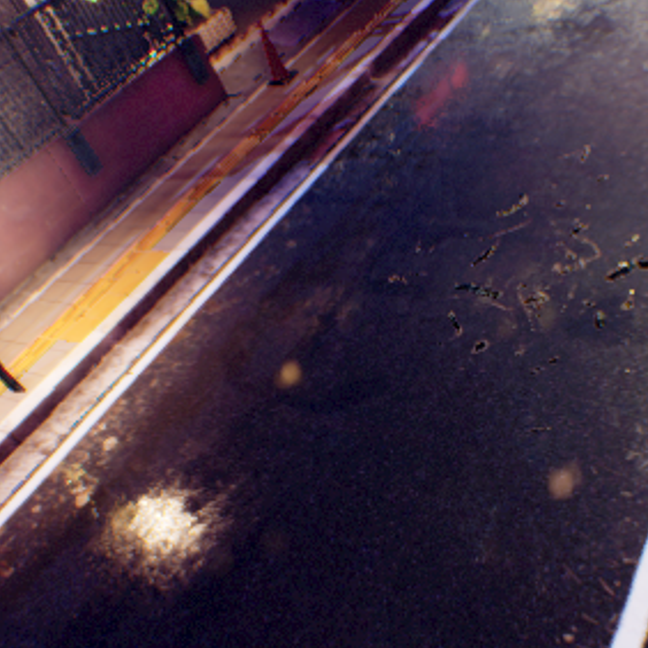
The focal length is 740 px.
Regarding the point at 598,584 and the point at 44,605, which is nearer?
the point at 598,584

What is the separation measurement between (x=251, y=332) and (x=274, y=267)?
1.03 metres

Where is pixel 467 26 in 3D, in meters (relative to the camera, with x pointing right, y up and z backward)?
(2.17, 4.28, -11.29)

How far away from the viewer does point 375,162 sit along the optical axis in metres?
9.02

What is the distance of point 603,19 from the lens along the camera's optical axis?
9.75 metres

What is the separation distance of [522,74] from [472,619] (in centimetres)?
733

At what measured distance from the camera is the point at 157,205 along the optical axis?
387 inches

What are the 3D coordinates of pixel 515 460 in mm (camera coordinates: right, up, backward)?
(1311, -941, -4811)

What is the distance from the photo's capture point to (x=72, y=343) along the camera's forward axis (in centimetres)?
790

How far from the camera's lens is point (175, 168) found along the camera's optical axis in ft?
34.6

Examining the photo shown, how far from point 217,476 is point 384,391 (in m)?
1.49

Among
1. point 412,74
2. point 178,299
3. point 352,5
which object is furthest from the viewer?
point 352,5

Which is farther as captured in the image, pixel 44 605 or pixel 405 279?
pixel 405 279

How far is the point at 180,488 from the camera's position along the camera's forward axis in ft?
19.3

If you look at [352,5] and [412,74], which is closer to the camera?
[412,74]

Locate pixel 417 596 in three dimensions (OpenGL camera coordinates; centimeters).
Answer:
(57, -168, -430)

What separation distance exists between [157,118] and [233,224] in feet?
8.62

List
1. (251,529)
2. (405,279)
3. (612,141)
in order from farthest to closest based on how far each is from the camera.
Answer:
(612,141) → (405,279) → (251,529)

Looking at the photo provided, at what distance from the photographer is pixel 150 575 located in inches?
208

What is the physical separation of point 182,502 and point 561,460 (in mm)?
2927

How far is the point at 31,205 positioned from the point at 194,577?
588 centimetres

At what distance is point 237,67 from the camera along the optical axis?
12281mm

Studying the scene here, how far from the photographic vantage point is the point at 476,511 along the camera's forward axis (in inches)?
182
